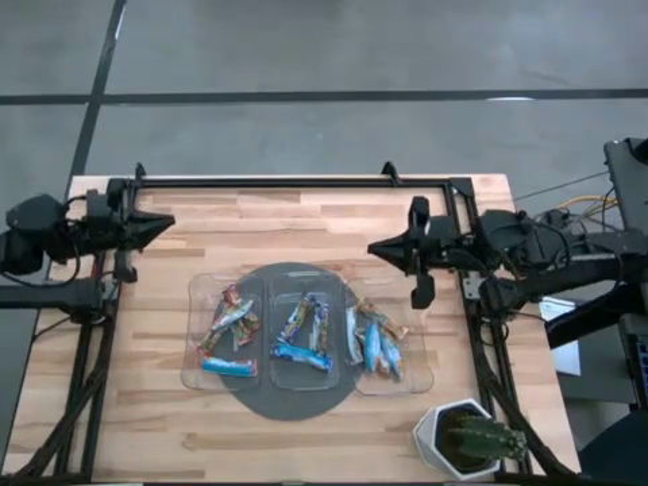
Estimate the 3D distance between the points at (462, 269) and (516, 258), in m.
0.079
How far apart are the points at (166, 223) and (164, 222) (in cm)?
0.5
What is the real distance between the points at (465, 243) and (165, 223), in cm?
48.5
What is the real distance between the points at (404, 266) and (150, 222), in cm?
43.0
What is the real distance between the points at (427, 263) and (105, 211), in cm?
50.5
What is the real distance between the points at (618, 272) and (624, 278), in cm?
1.4
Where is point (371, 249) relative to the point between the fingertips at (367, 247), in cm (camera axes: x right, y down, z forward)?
0.5, 0.2, -0.8
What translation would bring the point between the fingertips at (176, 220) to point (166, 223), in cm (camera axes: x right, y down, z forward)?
-1.3, 0.5, -1.2
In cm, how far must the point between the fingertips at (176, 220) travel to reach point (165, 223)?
2.0
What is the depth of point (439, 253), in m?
0.629
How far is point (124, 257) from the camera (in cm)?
65.7
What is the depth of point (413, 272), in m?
0.694
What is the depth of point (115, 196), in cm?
72.4
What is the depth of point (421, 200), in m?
0.722
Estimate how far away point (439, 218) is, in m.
0.645
